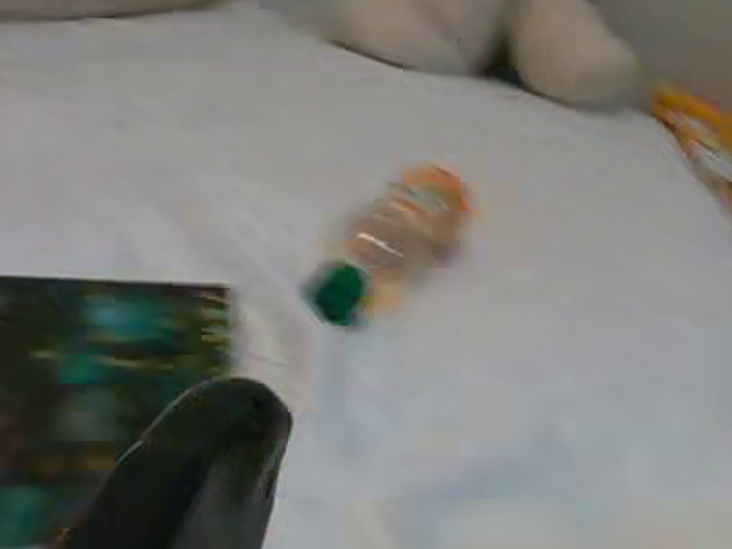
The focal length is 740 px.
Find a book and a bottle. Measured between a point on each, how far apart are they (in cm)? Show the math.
Book: at (22, 380), depth ≈ 28.4 cm
Bottle: at (418, 220), depth ≈ 46.8 cm
Gap in the image plane ≈ 17.1 cm
Depth gap = 46.8 − 28.4 = 18.4 cm
Distance = √(gap in the image plane² + depth gap²) = √(17.1² + 18.4²) = 25.1 cm
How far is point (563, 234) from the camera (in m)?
0.61
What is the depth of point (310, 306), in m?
0.40
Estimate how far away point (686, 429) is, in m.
0.38
